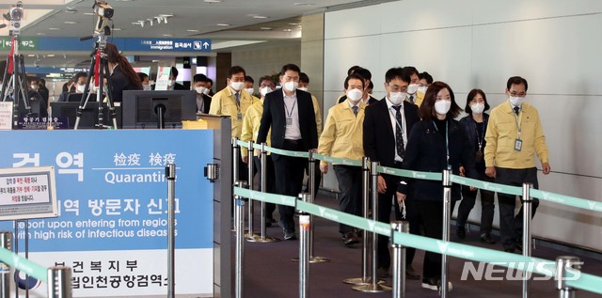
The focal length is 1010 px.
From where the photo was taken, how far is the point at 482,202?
1112 cm

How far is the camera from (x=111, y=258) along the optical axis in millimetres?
6477

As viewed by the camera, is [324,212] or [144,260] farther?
[144,260]

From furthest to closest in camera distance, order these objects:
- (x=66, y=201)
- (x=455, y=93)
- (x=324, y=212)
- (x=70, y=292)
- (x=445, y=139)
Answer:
(x=455, y=93) > (x=445, y=139) > (x=66, y=201) > (x=324, y=212) > (x=70, y=292)

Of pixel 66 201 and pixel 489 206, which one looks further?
pixel 489 206

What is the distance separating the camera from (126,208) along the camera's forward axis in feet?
21.3

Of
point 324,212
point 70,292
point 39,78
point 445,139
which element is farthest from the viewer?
point 39,78

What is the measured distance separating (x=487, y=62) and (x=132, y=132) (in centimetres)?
579

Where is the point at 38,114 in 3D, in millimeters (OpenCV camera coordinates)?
(-2752, -364, 10602)

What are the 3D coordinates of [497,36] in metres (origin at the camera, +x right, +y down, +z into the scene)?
(2.15, -1.24, 11.09)

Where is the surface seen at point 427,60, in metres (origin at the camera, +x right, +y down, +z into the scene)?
(1.57, -1.09, 12.53)

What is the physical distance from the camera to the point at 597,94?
9508 mm

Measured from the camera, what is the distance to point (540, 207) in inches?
412

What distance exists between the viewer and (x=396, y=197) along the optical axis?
8.09 metres

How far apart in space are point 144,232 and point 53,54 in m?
9.95

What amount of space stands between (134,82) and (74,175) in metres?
2.24

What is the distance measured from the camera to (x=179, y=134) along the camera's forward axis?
6566mm

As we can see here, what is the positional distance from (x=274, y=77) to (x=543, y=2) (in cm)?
1089

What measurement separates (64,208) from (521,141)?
196 inches

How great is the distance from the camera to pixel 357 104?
33.5ft

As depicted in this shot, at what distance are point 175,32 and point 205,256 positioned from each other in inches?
676

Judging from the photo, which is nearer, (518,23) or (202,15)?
(518,23)

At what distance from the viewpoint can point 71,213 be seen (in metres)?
6.38
